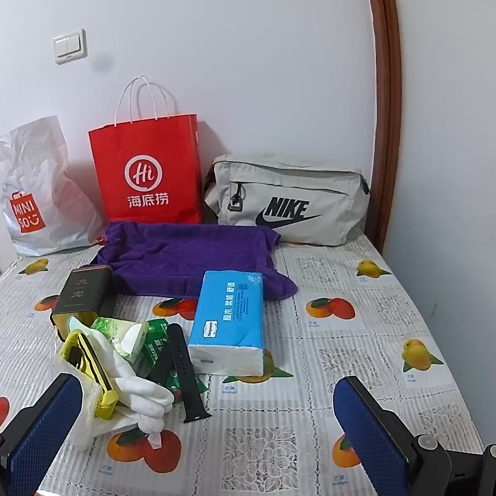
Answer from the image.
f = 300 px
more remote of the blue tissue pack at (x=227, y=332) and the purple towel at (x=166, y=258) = purple towel
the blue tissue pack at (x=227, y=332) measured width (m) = 0.085
